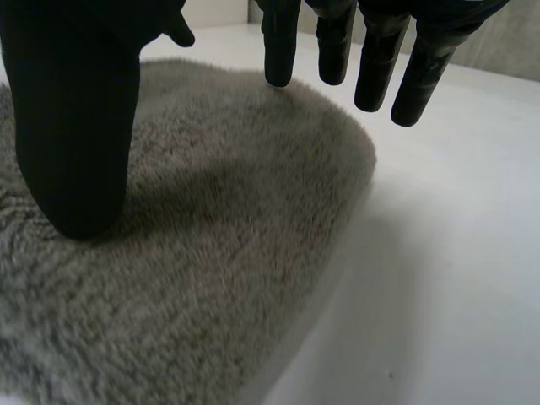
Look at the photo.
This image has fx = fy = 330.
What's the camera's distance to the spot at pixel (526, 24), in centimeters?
52.1 centimeters
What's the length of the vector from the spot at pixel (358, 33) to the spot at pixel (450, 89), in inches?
12.1 inches
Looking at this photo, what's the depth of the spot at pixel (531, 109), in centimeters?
41.9 centimeters
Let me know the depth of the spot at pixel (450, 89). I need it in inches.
19.0 inches
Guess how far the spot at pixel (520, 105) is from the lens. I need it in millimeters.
430 millimeters
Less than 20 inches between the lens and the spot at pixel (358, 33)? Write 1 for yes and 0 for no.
0
